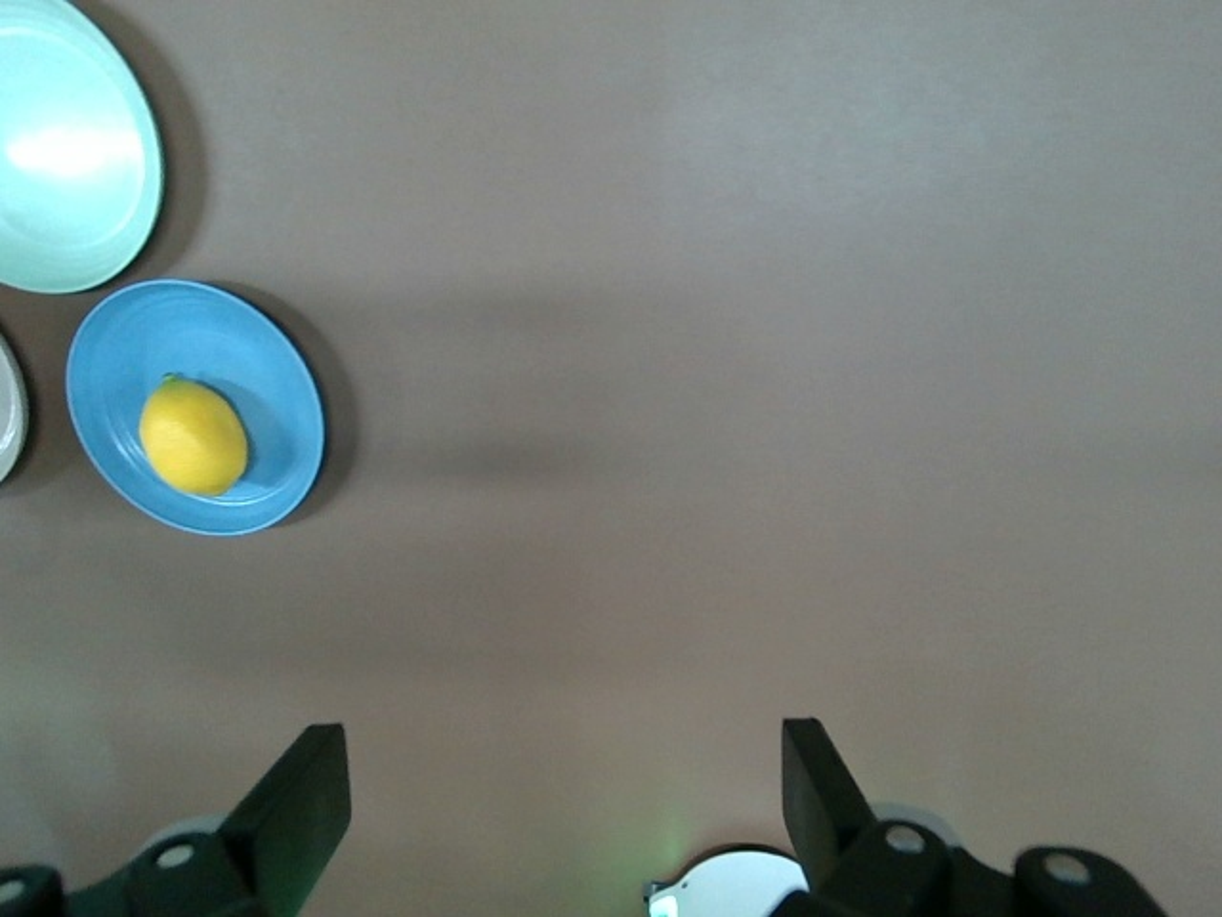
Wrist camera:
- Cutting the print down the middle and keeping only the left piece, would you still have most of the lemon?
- yes
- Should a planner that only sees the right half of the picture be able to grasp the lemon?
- no
